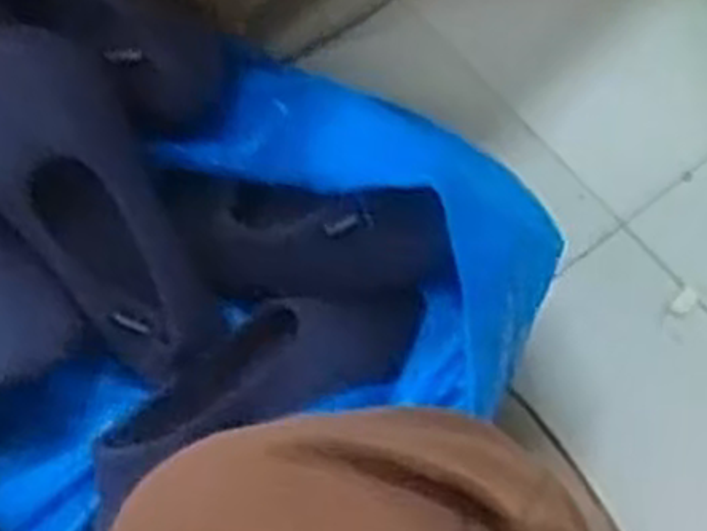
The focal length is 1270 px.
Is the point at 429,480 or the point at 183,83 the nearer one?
the point at 429,480

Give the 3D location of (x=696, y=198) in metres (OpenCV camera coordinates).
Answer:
(0.252, -0.049, 0.918)

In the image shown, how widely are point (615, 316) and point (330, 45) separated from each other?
0.303 m

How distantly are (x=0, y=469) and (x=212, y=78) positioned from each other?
0.973 feet

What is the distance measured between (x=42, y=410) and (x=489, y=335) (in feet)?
1.215

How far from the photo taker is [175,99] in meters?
0.855

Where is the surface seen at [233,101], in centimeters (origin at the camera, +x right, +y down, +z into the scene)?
(-8.1, -11.1, 86.1)

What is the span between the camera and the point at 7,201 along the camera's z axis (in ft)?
2.795

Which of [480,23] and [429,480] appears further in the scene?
[480,23]

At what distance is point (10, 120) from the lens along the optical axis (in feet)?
2.702

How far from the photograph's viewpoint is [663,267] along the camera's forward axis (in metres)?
0.895

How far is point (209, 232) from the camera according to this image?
0.863 metres

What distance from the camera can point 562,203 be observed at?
0.935m

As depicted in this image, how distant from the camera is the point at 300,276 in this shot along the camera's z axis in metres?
0.822

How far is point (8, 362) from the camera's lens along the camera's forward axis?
0.833 meters

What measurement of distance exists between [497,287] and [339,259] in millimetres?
181

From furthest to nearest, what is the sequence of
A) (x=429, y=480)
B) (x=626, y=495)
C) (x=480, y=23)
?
(x=480, y=23) → (x=626, y=495) → (x=429, y=480)

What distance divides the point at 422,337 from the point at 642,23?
353mm

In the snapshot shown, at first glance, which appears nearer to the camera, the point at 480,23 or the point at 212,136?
the point at 212,136

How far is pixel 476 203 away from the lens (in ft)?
2.225

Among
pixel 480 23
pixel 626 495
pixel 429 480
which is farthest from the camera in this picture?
pixel 480 23

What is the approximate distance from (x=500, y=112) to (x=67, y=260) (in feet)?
1.119

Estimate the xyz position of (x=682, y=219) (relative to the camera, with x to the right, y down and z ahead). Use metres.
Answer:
(0.240, -0.034, 0.910)
